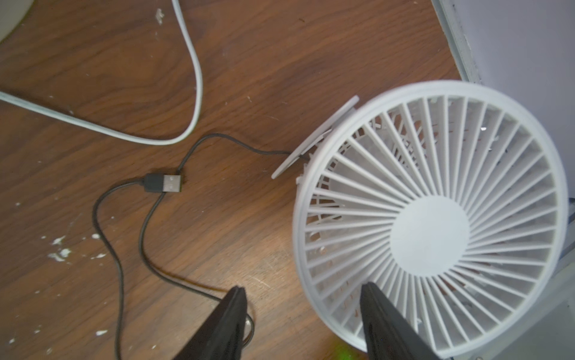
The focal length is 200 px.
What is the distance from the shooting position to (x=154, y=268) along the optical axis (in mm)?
172

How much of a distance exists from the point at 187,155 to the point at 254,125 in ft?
0.202

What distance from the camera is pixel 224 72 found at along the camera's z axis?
0.565ft

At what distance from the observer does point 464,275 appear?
0.362 feet

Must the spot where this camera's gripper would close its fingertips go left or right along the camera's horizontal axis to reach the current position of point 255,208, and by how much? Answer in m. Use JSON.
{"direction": "left", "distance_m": 0.034}

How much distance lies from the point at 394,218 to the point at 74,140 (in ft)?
0.781

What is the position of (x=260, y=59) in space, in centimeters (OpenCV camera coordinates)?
(-2.9, -9.9, 17.6)

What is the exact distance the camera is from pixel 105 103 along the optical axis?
0.160 meters

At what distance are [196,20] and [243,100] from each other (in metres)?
0.069

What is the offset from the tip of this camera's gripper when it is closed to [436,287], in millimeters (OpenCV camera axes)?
(77, 3, 15)

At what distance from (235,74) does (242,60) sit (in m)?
0.013

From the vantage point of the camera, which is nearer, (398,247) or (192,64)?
(398,247)

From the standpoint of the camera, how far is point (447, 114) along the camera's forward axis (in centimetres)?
9.5

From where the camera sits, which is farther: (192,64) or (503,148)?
(192,64)

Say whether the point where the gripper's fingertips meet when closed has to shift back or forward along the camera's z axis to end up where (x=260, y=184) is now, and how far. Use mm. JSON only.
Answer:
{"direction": "forward", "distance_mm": 85}

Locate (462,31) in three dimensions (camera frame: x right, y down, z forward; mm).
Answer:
(179, -147, 212)

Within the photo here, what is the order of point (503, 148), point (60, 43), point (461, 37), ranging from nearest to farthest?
point (503, 148) < point (60, 43) < point (461, 37)

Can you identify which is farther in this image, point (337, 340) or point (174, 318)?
point (337, 340)

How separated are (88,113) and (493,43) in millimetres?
384

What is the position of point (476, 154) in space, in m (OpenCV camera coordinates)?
(0.090, -0.013, 0.099)

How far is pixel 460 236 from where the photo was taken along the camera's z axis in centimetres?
10.6

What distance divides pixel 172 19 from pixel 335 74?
143mm

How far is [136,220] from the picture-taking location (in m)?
0.169

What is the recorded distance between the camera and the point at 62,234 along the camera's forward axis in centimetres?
16.2

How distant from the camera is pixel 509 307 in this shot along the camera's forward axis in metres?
0.104

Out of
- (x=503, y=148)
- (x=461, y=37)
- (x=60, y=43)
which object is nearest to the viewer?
(x=503, y=148)

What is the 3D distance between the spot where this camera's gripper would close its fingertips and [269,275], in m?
0.099
